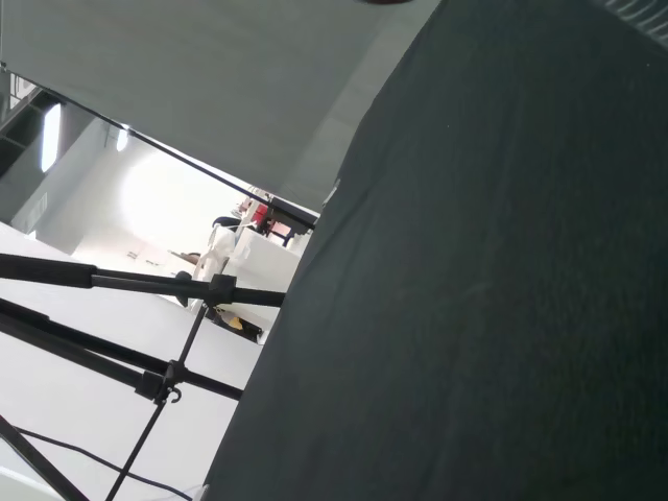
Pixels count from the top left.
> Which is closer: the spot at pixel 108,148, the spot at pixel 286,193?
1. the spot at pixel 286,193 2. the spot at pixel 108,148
1.
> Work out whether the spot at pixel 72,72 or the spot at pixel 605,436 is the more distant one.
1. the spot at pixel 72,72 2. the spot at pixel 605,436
1.
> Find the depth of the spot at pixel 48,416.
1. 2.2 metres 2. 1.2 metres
1.
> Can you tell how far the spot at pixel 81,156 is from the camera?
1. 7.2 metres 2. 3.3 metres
1.
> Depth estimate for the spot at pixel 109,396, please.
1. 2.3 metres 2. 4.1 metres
1.
